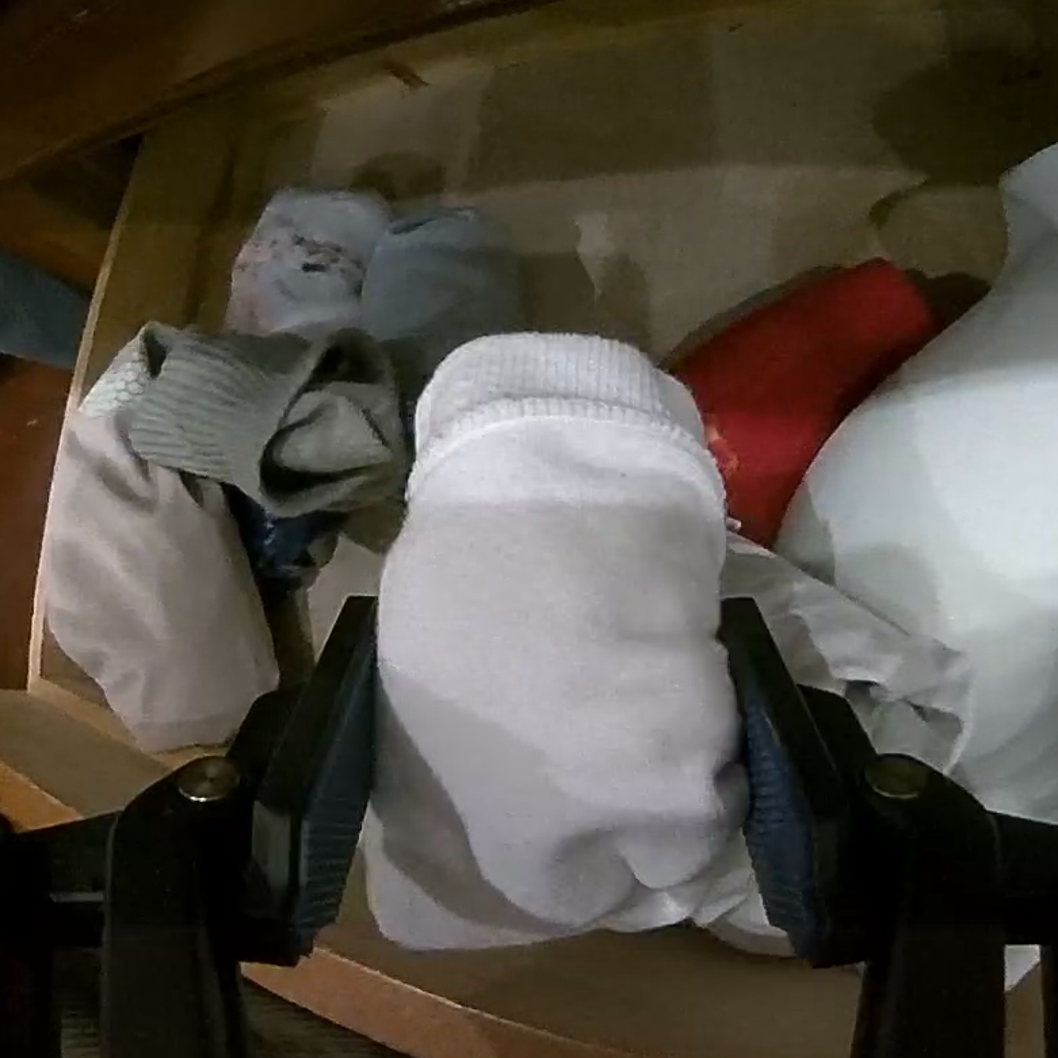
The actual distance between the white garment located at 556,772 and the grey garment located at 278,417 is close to 14 cm.
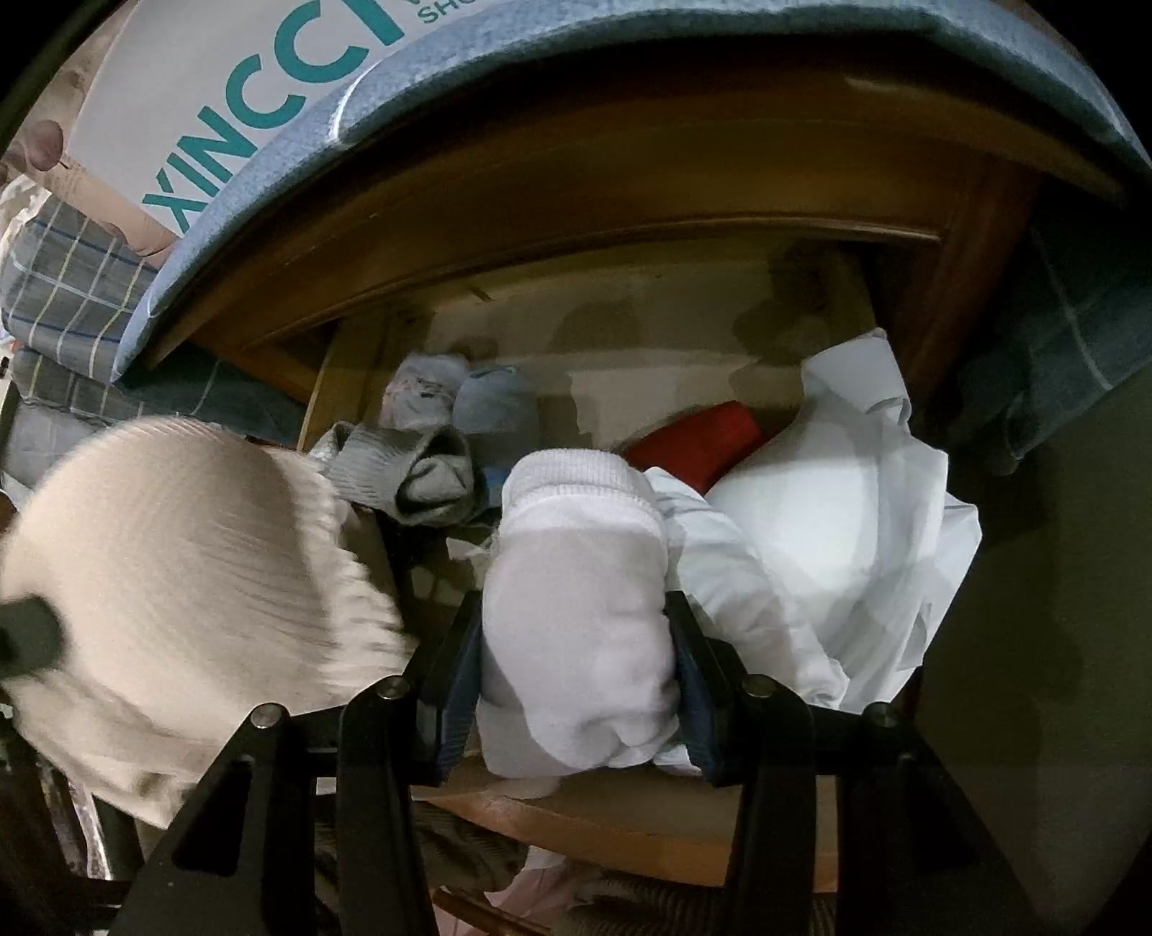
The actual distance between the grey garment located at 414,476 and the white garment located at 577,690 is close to 15 cm.
